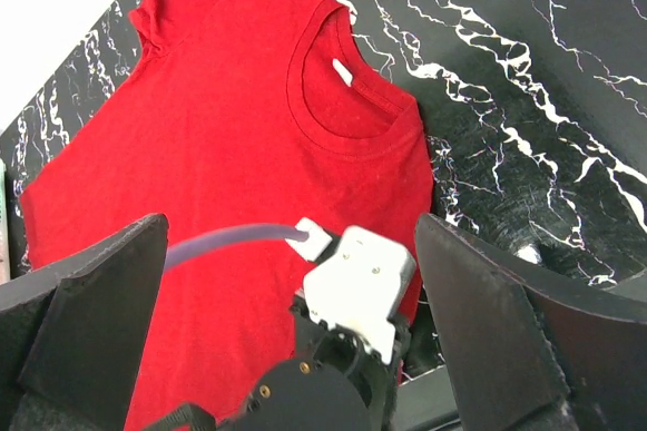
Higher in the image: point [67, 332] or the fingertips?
The fingertips.
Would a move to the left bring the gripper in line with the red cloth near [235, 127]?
Yes.
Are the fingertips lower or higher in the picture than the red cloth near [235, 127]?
Lower.
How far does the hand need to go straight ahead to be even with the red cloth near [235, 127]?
30.1 centimeters.
